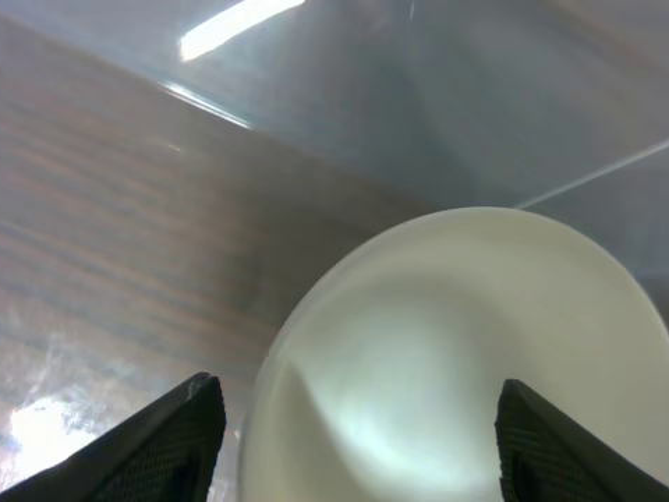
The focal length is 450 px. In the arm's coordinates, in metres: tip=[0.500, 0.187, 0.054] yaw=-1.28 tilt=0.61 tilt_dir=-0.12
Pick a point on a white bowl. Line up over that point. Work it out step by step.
White bowl: pixel (480, 299)
Going straight down, the gripper lands at: (311, 378)
Offset right in the image ≈ 0.054 m
Offset up in the image ≈ 0.026 m
Image right, in the arm's axes = (cos(yaw), sin(yaw)) = (cos(-1.28), sin(-1.28)) = (0.287, -0.958)
Image up, in the arm's axes = (-sin(yaw), cos(yaw)) = (0.958, 0.287)
Move = offset right · image right + offset up · image up = 0.054 · (0.287, -0.958) + 0.026 · (0.958, 0.287) = (0.040, -0.044) m
Target = tip + move = (0.500, 0.187) + (0.040, -0.044) = (0.540, 0.143) m
Length of the move = √(0.040² + (-0.044)²) = 0.059 m
Lined up before the move (within 0.02 m)? 0.059 ≥ 0.02, so no
